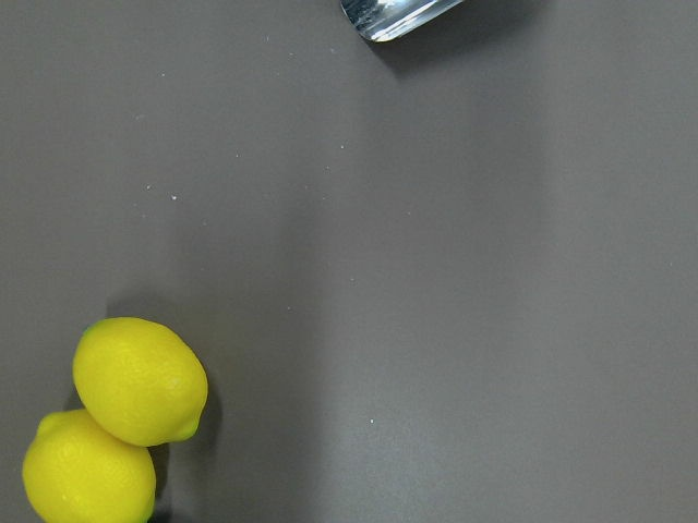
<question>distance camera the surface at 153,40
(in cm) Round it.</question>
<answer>34</answer>
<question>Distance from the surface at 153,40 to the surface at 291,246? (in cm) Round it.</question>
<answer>17</answer>
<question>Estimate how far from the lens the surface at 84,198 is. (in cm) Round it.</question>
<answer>35</answer>
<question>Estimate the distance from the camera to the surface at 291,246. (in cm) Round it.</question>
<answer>34</answer>
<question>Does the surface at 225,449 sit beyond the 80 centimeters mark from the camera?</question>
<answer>no</answer>
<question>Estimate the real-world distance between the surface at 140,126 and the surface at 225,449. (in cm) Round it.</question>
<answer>23</answer>
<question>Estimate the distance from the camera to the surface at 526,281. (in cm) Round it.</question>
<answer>32</answer>
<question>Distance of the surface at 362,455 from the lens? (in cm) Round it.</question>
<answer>34</answer>
